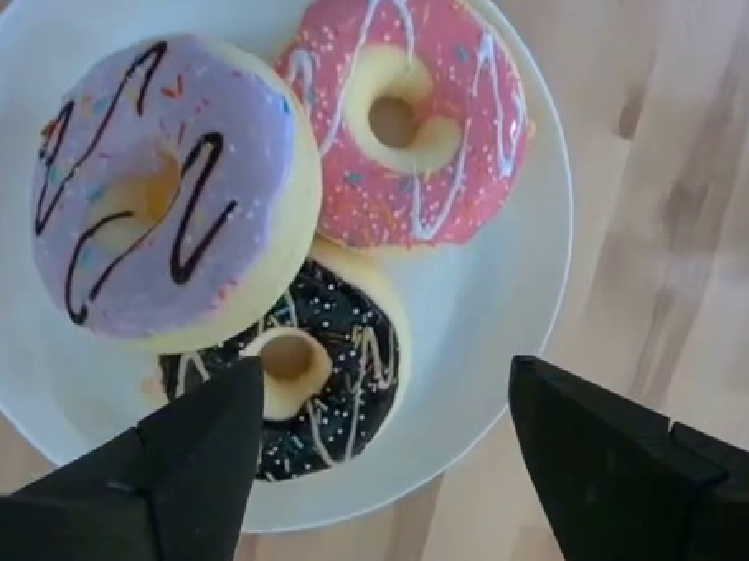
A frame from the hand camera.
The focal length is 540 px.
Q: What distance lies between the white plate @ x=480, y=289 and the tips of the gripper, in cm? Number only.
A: 10.0
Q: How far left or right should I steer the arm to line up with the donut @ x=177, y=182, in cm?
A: left by 5.0
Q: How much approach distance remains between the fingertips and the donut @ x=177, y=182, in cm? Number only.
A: 3.0
